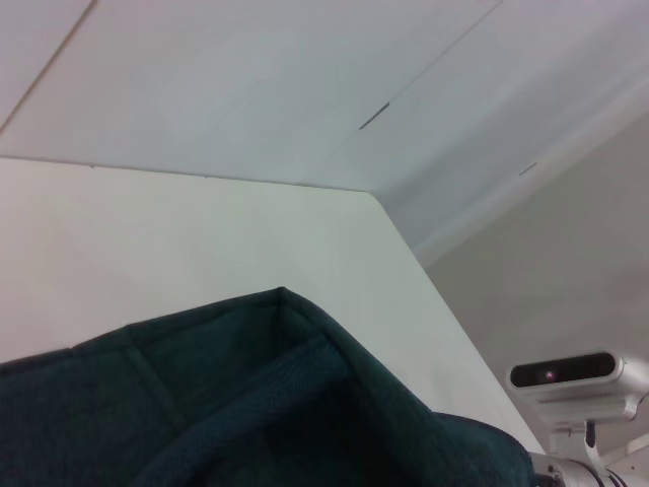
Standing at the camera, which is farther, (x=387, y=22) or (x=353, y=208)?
(x=353, y=208)

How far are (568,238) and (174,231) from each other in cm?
112.0

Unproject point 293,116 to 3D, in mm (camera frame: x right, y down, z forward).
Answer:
(-23, -123, 582)

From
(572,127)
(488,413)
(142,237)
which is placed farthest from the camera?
(572,127)

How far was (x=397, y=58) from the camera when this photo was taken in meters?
0.583

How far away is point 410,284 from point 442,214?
1.467 feet

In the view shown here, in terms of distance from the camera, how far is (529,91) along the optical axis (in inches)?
33.54

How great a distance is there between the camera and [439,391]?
0.712m

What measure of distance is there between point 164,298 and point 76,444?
0.506ft

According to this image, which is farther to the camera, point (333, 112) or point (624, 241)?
point (624, 241)

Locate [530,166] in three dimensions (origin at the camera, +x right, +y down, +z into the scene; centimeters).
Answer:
(42.3, -15.8, 123.7)

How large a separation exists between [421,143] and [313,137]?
233 mm

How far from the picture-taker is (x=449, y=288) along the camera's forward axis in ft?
5.041

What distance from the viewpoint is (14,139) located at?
0.419 meters

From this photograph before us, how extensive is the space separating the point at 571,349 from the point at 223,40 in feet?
4.033

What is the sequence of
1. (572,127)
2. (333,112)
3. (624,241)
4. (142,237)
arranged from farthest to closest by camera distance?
(624,241) → (572,127) → (333,112) → (142,237)

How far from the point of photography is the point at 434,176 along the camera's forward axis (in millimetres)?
980

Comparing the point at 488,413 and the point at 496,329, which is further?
the point at 496,329

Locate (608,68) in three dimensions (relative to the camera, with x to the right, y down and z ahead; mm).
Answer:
(434, -266, 933)

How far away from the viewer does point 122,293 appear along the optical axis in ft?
1.429

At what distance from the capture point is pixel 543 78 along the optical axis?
0.832 metres

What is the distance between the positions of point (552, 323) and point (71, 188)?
1.228m

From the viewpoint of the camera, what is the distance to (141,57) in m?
0.408
